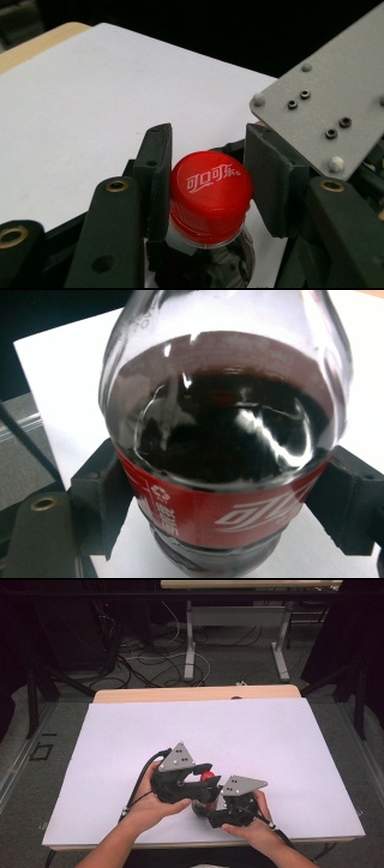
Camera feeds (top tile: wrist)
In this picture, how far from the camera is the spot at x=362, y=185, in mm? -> 141 millimetres
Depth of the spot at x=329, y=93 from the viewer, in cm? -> 11.5 centimetres
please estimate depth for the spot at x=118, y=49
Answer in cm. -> 49.2 centimetres
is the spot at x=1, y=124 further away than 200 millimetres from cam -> yep
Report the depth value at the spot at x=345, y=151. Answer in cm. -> 10.4 centimetres
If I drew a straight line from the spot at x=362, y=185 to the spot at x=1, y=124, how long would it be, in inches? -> 16.2 inches
